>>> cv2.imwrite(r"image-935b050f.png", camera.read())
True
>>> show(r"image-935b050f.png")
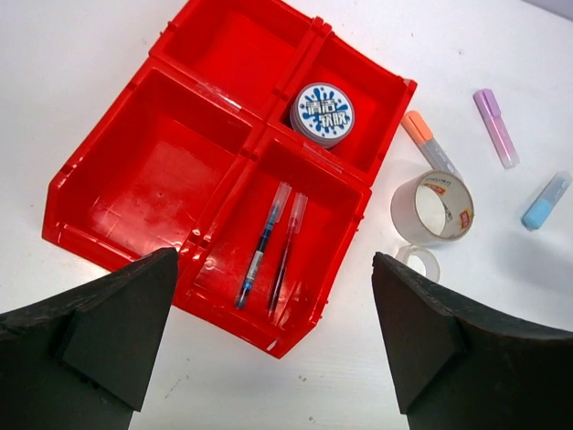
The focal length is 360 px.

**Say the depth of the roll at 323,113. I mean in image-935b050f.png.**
It's about 0.356 m away.

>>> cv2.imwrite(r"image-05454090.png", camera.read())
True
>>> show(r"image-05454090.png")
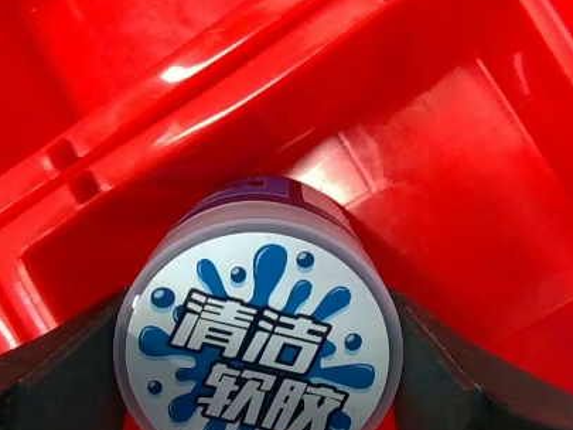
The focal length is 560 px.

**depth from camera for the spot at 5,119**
Maybe 0.175 m.

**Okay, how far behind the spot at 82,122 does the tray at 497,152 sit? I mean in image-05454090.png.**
Close to 0.054 m.

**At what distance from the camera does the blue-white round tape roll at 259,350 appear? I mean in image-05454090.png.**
About 0.114 m from the camera.

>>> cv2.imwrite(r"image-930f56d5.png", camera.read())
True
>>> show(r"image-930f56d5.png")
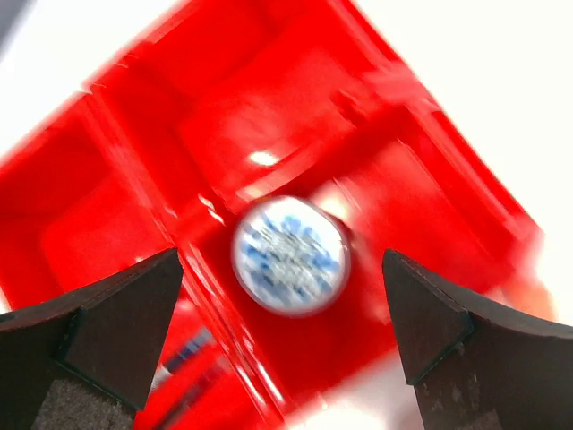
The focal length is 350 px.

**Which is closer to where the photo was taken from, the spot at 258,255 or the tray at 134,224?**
That's the spot at 258,255.

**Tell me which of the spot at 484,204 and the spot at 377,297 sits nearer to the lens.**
The spot at 484,204 is nearer the lens.

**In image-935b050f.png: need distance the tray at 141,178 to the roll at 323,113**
~0.194 m

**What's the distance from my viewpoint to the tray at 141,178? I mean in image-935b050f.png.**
Estimated at 0.363 m.

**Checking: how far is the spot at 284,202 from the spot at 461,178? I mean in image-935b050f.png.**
Around 0.242 m.

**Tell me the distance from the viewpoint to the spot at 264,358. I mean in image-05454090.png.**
0.115 m or so.

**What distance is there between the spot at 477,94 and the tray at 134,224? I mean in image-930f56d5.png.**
The distance is about 0.281 m.

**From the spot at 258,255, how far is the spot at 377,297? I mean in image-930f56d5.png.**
Roughly 0.102 m in a straight line.

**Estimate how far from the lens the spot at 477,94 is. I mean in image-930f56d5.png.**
About 0.246 m.

